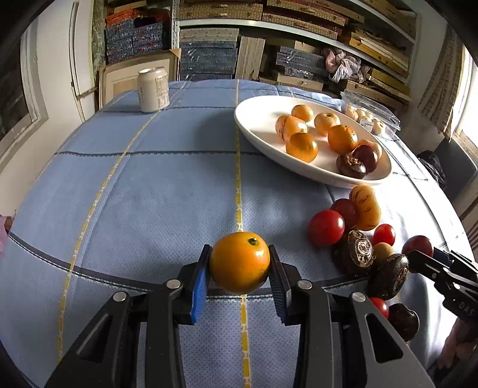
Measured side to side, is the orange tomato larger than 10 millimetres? Yes.
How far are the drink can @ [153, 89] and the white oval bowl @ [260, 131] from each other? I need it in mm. It comes to 222 millimetres.
